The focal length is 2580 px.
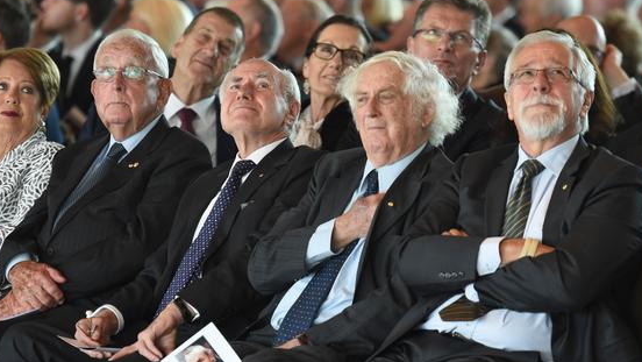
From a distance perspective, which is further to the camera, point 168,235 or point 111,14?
point 111,14

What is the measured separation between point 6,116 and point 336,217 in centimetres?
248

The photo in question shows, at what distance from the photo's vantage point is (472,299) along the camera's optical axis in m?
7.37

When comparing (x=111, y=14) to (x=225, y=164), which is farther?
(x=111, y=14)

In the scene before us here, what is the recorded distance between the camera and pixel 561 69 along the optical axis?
778 centimetres

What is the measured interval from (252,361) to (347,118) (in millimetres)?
3413

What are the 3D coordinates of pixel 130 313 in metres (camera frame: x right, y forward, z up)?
(-0.67, 9.08, -0.47)

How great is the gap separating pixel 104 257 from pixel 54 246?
0.36 metres

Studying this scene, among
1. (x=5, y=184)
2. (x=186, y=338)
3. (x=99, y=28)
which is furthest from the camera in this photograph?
(x=99, y=28)

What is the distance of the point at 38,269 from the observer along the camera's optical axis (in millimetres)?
9503

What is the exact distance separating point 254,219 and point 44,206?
123 centimetres

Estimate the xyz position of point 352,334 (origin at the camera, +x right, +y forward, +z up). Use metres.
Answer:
(0.10, 7.86, -0.47)

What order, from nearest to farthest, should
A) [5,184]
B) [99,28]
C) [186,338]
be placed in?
[186,338] < [5,184] < [99,28]

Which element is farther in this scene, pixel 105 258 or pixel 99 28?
pixel 99 28

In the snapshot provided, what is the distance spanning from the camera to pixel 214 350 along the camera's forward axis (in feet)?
25.9

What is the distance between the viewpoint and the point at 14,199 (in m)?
10.3

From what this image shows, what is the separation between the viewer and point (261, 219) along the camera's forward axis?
9.07 metres

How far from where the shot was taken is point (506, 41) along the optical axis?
13.0 m

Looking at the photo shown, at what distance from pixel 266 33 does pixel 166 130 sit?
13.8 feet

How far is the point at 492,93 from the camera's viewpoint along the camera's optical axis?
11.0 meters

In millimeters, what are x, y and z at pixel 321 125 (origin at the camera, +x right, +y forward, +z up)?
(2, 10953, 237)

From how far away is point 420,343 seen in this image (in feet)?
24.8

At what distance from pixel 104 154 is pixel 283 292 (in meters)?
1.70
